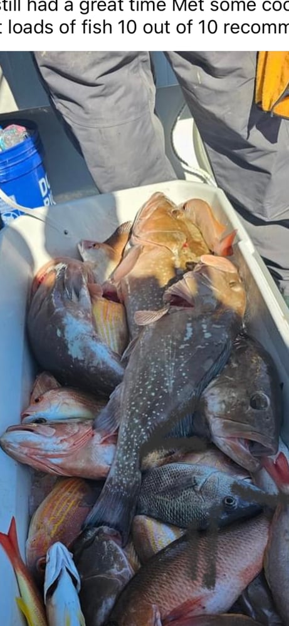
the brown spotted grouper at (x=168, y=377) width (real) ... 15 centimetres
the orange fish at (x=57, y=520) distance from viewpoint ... 137 centimetres
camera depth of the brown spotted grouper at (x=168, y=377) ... 146 centimetres
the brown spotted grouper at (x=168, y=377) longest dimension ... 57 centimetres
